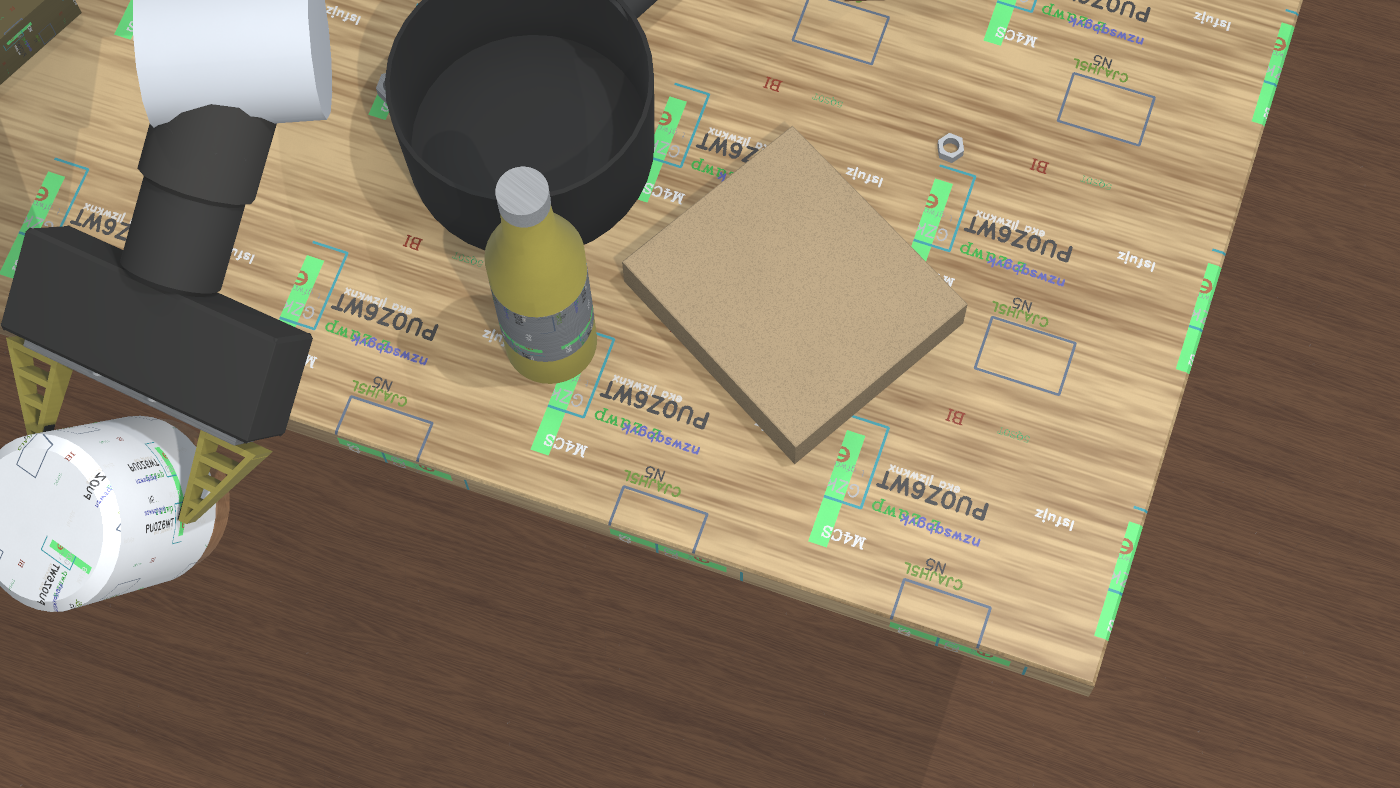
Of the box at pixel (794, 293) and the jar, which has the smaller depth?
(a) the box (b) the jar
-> b
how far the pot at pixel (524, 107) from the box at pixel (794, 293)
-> 0.2 m
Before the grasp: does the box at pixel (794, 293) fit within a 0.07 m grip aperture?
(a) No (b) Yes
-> a
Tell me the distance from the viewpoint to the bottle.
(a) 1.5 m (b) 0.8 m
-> a
